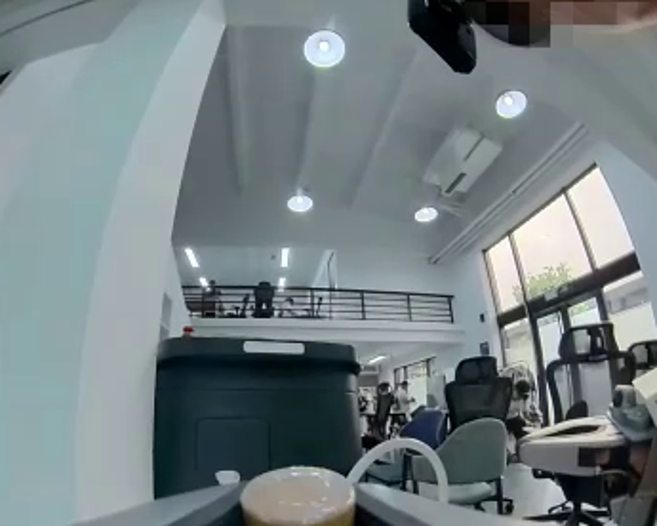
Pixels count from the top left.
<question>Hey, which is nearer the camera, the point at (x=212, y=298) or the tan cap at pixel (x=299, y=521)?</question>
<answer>The tan cap at pixel (x=299, y=521).</answer>
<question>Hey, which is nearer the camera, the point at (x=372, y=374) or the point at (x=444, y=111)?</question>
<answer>The point at (x=444, y=111).</answer>
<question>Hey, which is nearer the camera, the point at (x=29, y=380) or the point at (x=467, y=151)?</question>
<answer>The point at (x=29, y=380).</answer>
